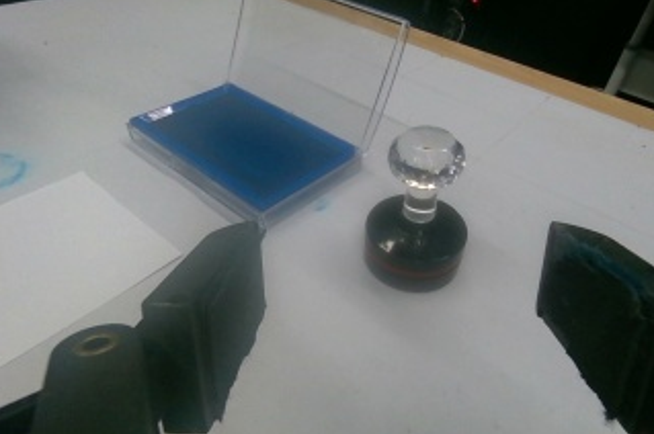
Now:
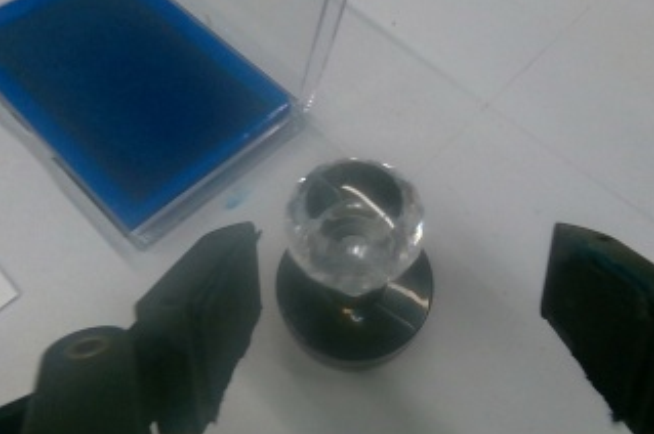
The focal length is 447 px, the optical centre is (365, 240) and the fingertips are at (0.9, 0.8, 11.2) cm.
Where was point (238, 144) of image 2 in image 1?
[323, 171]
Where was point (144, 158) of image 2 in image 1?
[263, 177]
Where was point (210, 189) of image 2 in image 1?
[304, 199]
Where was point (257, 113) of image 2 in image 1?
[334, 155]
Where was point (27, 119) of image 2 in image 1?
[186, 158]
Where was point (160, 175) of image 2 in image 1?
[273, 186]
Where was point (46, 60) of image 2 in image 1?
[193, 131]
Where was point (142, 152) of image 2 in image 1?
[262, 174]
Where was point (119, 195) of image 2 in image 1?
[250, 193]
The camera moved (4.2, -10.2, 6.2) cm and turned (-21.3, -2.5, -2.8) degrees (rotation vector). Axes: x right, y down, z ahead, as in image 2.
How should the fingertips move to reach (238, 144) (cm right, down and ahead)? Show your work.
Same point in image 1: (323, 171)
Lens distortion: small
Corrected for the turn = (323, 171) rotated by (21.3, 2.5, 2.8) degrees = (347, -20)
Disparity in y = -20 - 144 = -164 px
Pixels from centre = -20 - 240 = -260 px
Depth = (focal length × move down - pixels from centre × move ahead) / disparity = (447 × (-10.2) - (-260) × 6.2) / (-164) = (-4559.4 - (-1612)) / (-164) = -2947.4 / (-164) = 18.0 cm
Right of the camera = (x - centre x) × depth / focal length = (238 - 365) × 18.0 / 447 = -5.1 cm
Down from the camera = (y - centre y) × depth / focal length = (144 - 240) × 18.0 / 447 = -3.9 cm
Offset = (right, down, depth) - fingertips = (-5.1, -3.9, 18.0) - (0.9, 0.8, 11.2) = (-6.0, -4.7, 6.8) cm
Between the fingers? no
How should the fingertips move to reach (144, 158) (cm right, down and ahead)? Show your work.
Same point in image 1: (263, 177)
Lens distortion: small
Corrected for the turn = (263, 177) rotated by (21.3, 2.5, 2.8) degrees = (279, -15)
Disparity in y = -15 - 158 = -173 px
Pixels from centre = -15 - 240 = -255 px
Depth = (focal length × move down - pixels from centre × move ahead) / disparity = (447 × (-10.2) - (-255) × 6.2) / (-173) = (-4559.4 - (-1581)) / (-173) = -2978.4 / (-173) = 17.2 cm
Right of the camera = (x - centre x) × depth / focal length = (144 - 365) × 17.2 / 447 = -8.5 cm
Down from the camera = (y - centre y) × depth / focal length = (158 - 240) × 17.2 / 447 = -3.2 cm
Offset = (right, down, depth) - fingertips = (-8.5, -3.2, 17.2) - (0.9, 0.8, 11.2) = (-9.4, -4.0, 6.0) cm
Between the fingers? no
